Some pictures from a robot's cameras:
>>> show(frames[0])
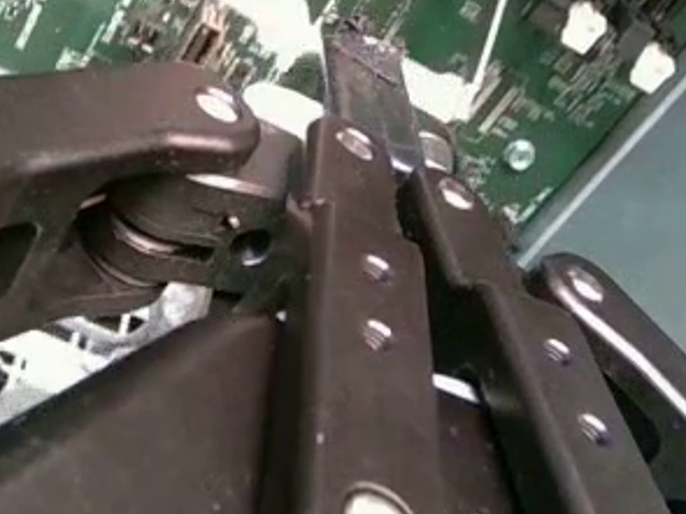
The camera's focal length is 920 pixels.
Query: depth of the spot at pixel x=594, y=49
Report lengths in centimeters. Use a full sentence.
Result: The camera is separated from the spot at pixel x=594, y=49 by 22.7 cm.
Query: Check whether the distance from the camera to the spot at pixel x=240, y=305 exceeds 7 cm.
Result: yep
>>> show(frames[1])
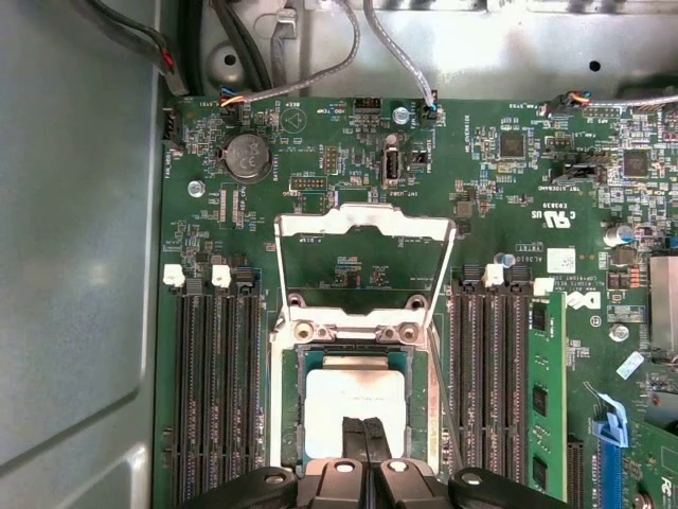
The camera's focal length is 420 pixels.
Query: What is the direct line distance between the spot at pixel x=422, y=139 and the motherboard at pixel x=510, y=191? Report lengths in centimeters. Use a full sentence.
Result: The distance separating the spot at pixel x=422, y=139 and the motherboard at pixel x=510, y=191 is roughly 4.7 cm.
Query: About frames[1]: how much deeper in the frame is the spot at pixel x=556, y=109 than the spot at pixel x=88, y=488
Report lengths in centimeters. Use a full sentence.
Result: The difference in camera distance, the spot at pixel x=556, y=109 minus the spot at pixel x=88, y=488, is 4.2 cm.
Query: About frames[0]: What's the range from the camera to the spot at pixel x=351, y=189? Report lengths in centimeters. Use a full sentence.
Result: The z-distance from the camera to the spot at pixel x=351, y=189 is 11.0 cm.
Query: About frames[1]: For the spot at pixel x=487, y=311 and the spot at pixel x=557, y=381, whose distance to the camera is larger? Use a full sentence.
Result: Comparing how far the spot at pixel x=487, y=311 and the spot at pixel x=557, y=381 are from the camera, the farther is the spot at pixel x=487, y=311.
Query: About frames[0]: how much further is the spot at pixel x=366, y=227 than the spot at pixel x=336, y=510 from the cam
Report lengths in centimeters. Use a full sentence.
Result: Along the depth axis, the spot at pixel x=366, y=227 lies beyond the spot at pixel x=336, y=510 by 3.9 cm.
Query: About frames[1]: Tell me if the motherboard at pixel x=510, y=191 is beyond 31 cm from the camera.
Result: nope
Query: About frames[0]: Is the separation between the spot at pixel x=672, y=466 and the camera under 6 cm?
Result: nope
